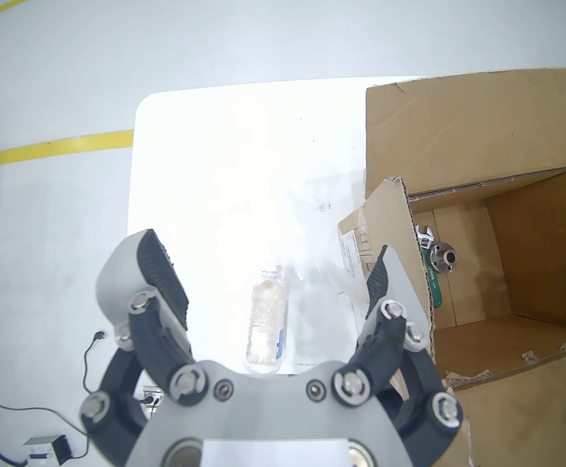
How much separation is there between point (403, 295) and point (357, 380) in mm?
51

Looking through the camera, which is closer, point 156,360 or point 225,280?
point 156,360

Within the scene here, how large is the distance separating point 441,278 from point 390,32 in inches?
60.06

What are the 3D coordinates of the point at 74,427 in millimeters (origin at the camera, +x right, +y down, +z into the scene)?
(-1079, 1006, 930)

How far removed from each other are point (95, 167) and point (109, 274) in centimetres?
146.7

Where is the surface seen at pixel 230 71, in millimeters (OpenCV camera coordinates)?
(-293, -901, 1178)

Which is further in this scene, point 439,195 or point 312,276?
point 312,276

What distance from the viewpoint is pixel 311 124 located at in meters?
0.470

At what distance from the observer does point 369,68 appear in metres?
1.190

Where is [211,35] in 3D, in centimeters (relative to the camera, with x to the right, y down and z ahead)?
(-41.6, -116.8, 121.6)

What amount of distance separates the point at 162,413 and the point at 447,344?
1.408ft

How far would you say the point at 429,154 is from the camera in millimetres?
256

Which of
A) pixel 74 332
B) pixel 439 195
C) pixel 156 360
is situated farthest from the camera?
pixel 74 332

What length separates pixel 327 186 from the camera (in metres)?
0.451

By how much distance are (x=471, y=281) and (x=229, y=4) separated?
6.062ft

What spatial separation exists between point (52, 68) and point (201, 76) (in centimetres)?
104.4

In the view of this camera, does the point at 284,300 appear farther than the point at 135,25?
No

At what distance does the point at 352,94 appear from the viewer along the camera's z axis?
18.61 inches

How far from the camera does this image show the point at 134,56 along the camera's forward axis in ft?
3.931

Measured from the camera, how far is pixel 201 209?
0.442 metres

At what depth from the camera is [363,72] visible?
1.184 metres

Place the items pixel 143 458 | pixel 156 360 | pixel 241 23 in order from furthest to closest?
pixel 241 23 → pixel 156 360 → pixel 143 458

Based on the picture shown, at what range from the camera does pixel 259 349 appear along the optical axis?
0.369 meters
